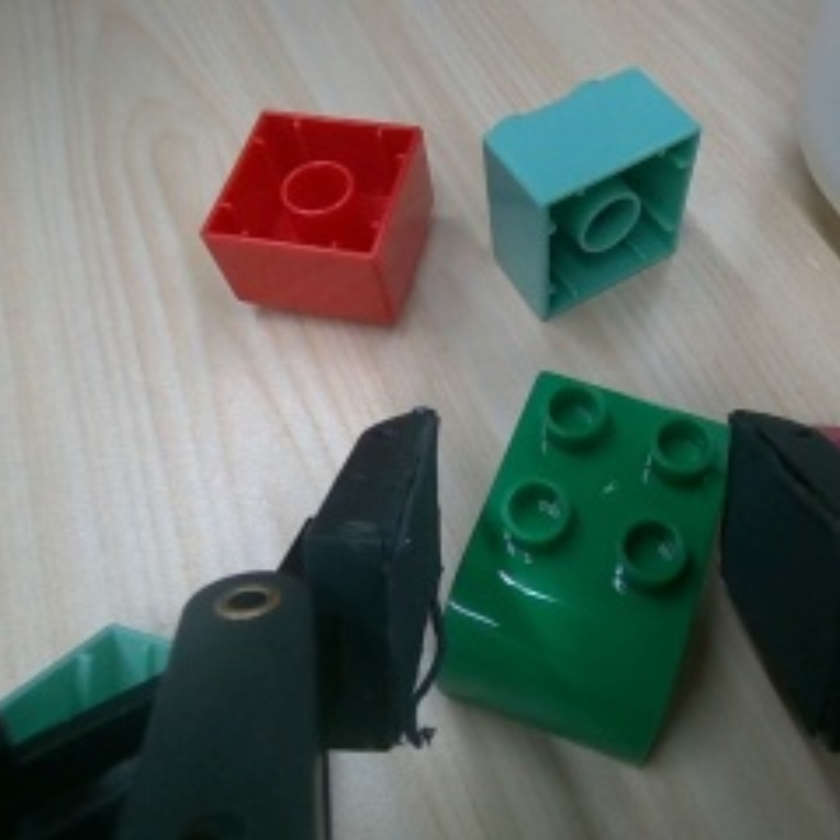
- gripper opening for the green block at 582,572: 0.032 m
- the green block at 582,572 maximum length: 0.048 m
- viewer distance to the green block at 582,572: 0.102 m
